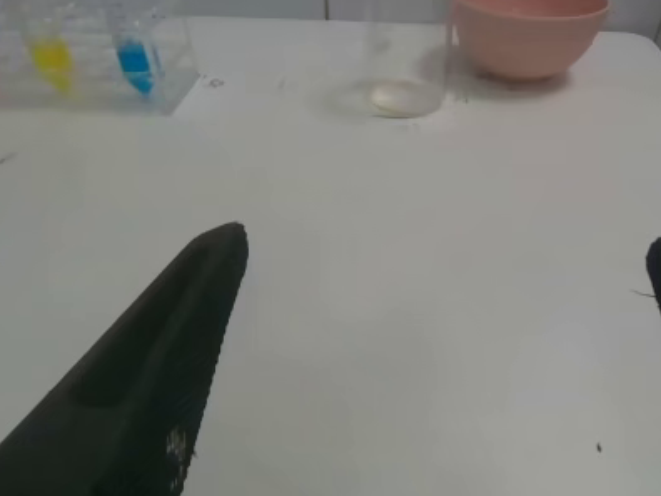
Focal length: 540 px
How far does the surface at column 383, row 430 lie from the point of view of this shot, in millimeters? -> Estimated at 241 mm.
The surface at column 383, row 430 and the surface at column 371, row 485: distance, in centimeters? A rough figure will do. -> The distance is about 3 cm.
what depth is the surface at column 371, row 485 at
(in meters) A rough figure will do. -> The camera is 0.22 m from the surface at column 371, row 485.
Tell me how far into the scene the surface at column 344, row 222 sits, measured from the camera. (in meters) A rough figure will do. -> Its depth is about 0.36 m.
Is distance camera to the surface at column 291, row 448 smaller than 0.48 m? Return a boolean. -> true
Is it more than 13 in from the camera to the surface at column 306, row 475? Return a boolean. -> false
